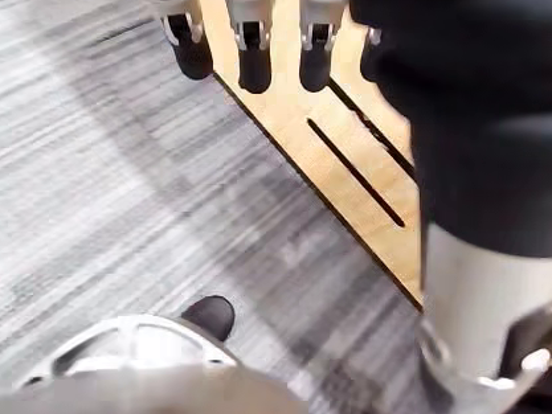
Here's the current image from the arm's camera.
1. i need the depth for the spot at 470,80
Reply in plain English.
It's 5.4 cm away.
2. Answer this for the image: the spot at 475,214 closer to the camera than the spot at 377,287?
Yes.
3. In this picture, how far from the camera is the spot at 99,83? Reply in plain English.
Looks like 73.3 cm.
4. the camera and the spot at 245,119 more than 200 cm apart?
No.
